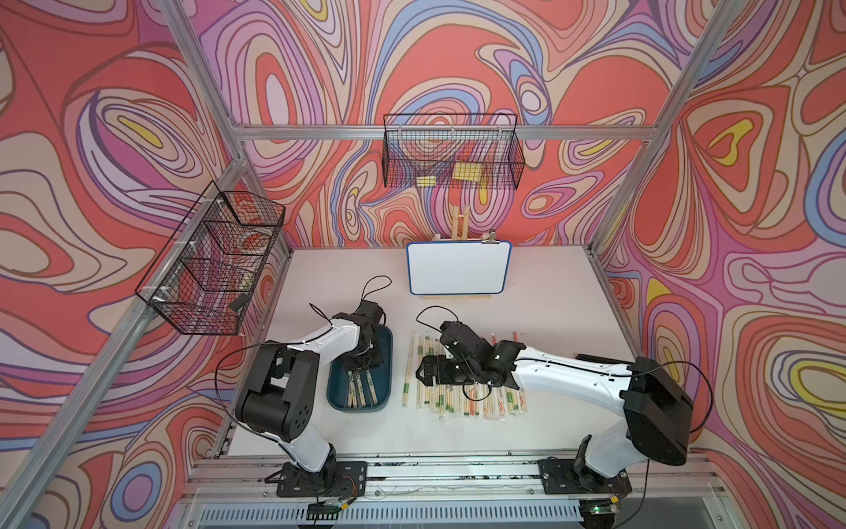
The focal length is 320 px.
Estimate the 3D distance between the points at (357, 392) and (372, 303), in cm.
26.3
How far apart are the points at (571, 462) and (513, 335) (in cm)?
35.2
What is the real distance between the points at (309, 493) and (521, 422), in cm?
53.5
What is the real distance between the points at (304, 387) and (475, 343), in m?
0.33
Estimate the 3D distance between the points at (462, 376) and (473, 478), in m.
0.27
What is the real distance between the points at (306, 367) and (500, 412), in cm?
56.7
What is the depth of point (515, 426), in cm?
83.5
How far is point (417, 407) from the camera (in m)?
0.86
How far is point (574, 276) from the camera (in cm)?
114.7
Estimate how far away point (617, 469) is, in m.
0.59
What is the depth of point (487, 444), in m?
0.82
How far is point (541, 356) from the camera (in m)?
0.56
